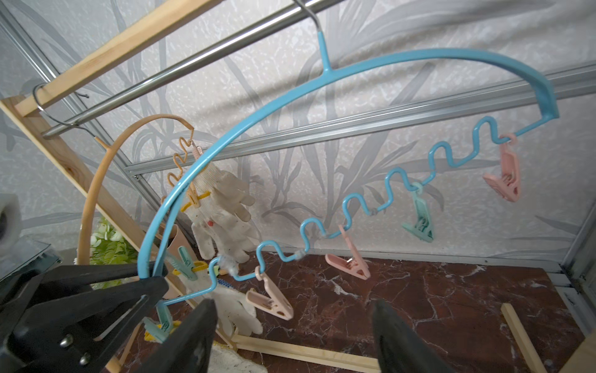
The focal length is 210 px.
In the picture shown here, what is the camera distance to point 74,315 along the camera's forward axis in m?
0.14

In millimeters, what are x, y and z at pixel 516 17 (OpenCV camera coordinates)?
(312, -219, 290)

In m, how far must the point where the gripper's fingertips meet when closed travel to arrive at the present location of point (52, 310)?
0.16

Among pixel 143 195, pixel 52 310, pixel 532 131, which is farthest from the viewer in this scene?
pixel 143 195

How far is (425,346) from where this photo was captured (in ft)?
0.22

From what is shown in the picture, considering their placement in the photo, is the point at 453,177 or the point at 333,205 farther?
the point at 333,205

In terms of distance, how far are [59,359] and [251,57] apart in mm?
466

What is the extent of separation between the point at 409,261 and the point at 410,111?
38.6 centimetres

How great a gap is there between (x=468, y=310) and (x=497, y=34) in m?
0.48

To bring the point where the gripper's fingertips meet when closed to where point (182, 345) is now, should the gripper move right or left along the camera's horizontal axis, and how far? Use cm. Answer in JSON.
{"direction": "left", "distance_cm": 3.5}

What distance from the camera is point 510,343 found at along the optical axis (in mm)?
388

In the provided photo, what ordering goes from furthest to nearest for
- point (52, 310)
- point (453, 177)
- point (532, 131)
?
1. point (453, 177)
2. point (532, 131)
3. point (52, 310)

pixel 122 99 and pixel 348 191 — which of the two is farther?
pixel 348 191

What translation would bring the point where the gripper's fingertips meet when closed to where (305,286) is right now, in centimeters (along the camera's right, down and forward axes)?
(4.3, 21.7, 51.7)

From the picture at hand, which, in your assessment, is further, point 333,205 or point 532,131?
point 333,205

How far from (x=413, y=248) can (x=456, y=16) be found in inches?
19.67

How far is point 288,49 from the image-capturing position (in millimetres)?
402

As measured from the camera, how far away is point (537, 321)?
0.40 m

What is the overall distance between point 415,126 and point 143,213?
941 mm

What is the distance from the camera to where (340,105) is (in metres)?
0.43

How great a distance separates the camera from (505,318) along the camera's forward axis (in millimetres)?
417

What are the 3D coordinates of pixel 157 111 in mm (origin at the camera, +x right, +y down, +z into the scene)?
(-377, -201, 592)

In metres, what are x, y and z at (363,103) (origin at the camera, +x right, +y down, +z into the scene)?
(0.144, -0.157, 0.419)

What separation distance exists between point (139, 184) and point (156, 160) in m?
0.18

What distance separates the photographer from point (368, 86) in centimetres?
39.7

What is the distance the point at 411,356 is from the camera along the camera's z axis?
6.4cm

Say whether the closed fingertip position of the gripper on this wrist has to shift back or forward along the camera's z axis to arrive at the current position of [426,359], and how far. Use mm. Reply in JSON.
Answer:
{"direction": "back", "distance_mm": 34}
